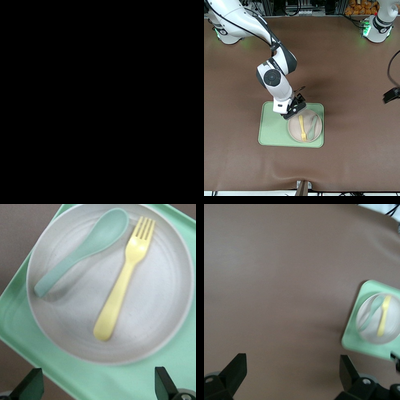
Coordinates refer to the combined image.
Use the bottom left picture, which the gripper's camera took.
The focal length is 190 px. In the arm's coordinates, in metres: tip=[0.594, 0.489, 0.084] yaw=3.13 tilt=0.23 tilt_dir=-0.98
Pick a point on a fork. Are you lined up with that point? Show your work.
Fork: pixel (123, 287)
Where the gripper would land: (111, 353)
Gap right in the image: about 0.018 m
Gap up in the image: about 0.084 m
Image right, in the arm's axes = (cos(yaw), sin(yaw)) = (cos(3.13), sin(3.13)) = (-1.000, 0.012)
Image up, in the arm's axes = (-sin(yaw), cos(yaw)) = (-0.012, -1.000)
Move = gap right * image right + gap up * image up = 0.018 * (-1.000, 0.012) + 0.084 * (-0.012, -1.000) = (-0.019, -0.084) m
New position = tip + move = (0.594, 0.489) + (-0.019, -0.084) = (0.575, 0.405) m
Length of the move = sqrt((-0.019)^2 + (-0.084)^2) = 0.086 m
Lined up (within 0.02 m)? 0.086 >= 0.02, so no
